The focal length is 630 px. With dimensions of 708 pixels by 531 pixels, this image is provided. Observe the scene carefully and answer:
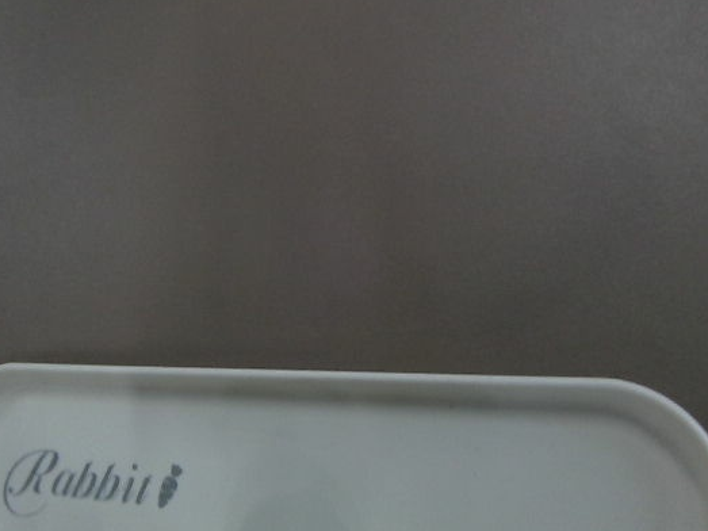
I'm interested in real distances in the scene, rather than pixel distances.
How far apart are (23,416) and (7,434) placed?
0.036 ft

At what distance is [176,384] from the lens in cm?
25.6

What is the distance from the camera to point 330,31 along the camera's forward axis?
28.4 centimetres

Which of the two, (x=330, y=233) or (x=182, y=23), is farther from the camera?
(x=182, y=23)

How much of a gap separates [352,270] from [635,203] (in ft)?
0.353

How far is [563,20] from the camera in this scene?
25.4 cm

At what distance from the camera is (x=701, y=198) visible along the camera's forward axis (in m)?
0.224

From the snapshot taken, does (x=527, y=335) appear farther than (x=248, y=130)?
No

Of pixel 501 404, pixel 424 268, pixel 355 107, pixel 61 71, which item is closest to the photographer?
pixel 501 404

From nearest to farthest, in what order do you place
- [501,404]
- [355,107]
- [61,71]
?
[501,404]
[355,107]
[61,71]

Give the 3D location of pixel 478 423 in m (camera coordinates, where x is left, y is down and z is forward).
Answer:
(-0.044, 0.056, 0.224)

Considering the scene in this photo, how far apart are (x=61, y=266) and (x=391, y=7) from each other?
195mm

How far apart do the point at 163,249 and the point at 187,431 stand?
8.1 centimetres

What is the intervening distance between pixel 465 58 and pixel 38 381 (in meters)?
0.232

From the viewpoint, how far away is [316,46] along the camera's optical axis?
284mm

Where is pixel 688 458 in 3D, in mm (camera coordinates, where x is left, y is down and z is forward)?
(-104, 60, 201)

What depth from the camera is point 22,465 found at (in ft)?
0.890

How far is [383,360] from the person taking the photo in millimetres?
240

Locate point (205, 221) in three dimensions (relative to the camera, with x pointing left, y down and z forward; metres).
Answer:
(0.067, -0.020, 0.278)

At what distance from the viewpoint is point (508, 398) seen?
0.221m

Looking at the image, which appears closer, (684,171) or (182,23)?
(684,171)

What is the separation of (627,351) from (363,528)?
0.365ft

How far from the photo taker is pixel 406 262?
24.8cm
